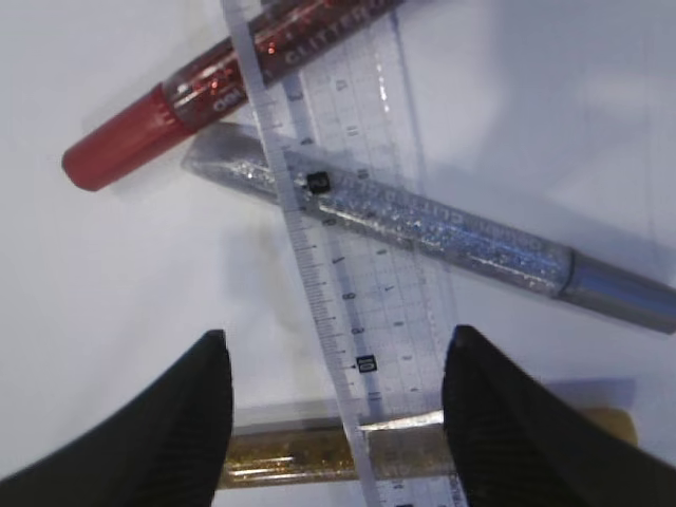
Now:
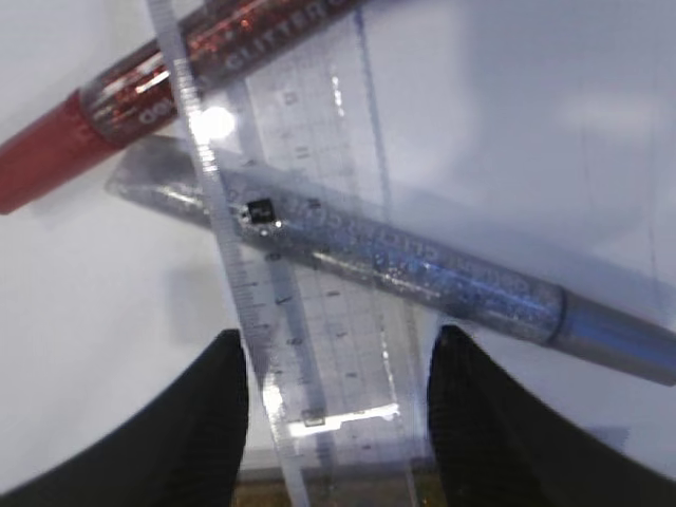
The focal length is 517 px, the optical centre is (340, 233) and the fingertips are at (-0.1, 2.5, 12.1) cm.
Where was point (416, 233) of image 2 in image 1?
[445, 202]
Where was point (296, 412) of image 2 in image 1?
[351, 359]
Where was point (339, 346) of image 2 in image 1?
[387, 298]
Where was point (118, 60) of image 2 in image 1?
[196, 57]
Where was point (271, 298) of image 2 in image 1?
[329, 258]
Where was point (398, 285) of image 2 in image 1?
[429, 246]
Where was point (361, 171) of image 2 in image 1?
[400, 148]
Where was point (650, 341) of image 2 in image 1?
[649, 293]
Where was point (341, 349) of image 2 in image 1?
[389, 301]
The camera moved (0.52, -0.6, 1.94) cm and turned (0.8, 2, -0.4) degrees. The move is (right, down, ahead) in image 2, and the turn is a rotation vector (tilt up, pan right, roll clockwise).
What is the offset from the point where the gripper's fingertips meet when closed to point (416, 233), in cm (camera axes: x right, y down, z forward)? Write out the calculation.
Same point in image 1: (445, 202)
Lens distortion: small
Without the rotation = (445, 202) rotated by (-0.8, -2, 0.4) degrees = (426, 210)
Disparity in y = 210 − 233 = -23 px
Pixels from centre = 210 − 233 = -23 px
Depth = (focal length × move down − pixels from centre × move ahead) / disparity = (517 × (-0.6) − (-23) × 1.94) / (-23) = (-310.2 − (-44.62)) / (-23) = -265.58 / (-23) = 11.5 cm
Right of the camera = (x − centre x) × depth / focal length = (416 − 340) × 11.5 / 517 = 1.7 cm
Down from the camera = (y − centre y) × depth / focal length = (233 − 233) × 11.5 / 517 = 0.0 cm
From the fingertips = (right, down, depth) − fingertips = (1.7, 0.0, 11.5) − (-0.1, 2.5, 12.1) = (1.8, -2.5, -0.6) cm
If I closed now, would that point be between the fingertips? no
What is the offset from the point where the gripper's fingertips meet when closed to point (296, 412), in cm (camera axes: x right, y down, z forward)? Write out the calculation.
Same point in image 1: (351, 359)
Lens distortion: small
Without the rotation = (351, 359) rotated by (-0.8, -2, 0.4) degrees = (332, 367)
Disparity in y = 367 − 412 = -45 px
Pixels from centre = 367 − 233 = 134 px
Depth = (focal length × move down − pixels from centre × move ahead) / disparity = (517 × (-0.6) − 134 × 1.94) / (-45) = (-310.2 − 259.96) / (-45) = -570.16 / (-45) = 12.7 cm
Right of the camera = (x − centre x) × depth / focal length = (296 − 340) × 12.7 / 517 = -1.1 cm
Down from the camera = (y − centre y) × depth / focal length = (412 − 233) × 12.7 / 517 = 4.4 cm
From the fingertips = (right, down, depth) − fingertips = (-1.1, 4.4, 12.7) − (-0.1, 2.5, 12.1) = (-1.0, 1.9, 0.6) cm
If I closed now, would that point be between the fingertips? no
